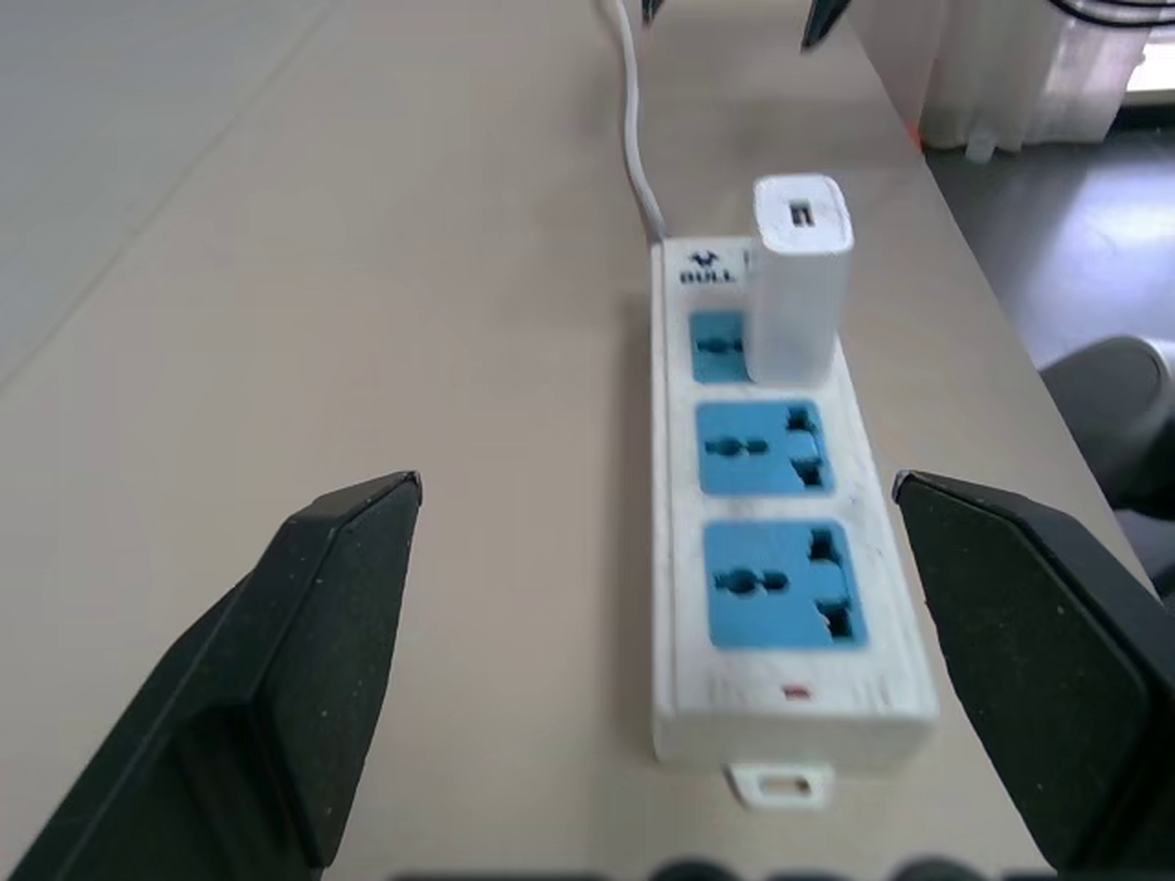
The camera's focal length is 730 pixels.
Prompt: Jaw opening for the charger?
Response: 25 mm.

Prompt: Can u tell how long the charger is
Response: 56 mm.

